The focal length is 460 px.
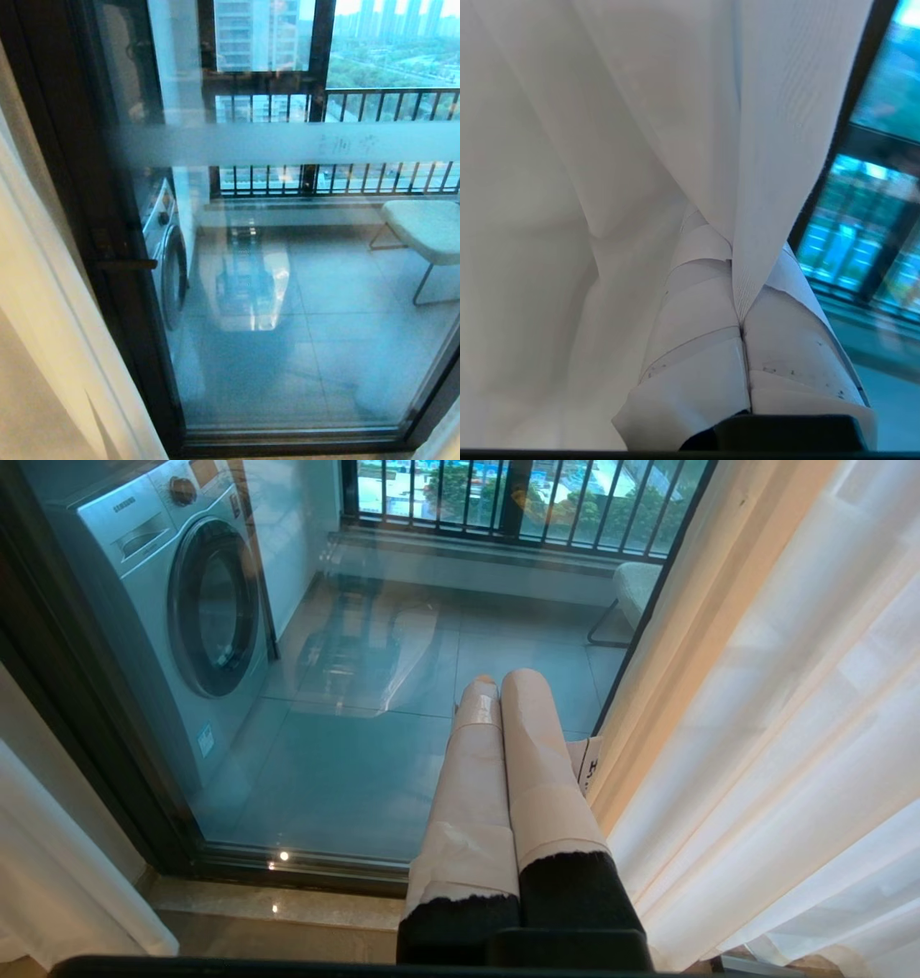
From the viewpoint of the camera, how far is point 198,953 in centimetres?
105.0

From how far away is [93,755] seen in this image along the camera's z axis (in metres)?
0.824

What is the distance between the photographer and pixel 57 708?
0.745 metres

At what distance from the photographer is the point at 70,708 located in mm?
746

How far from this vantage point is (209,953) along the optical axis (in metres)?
1.051
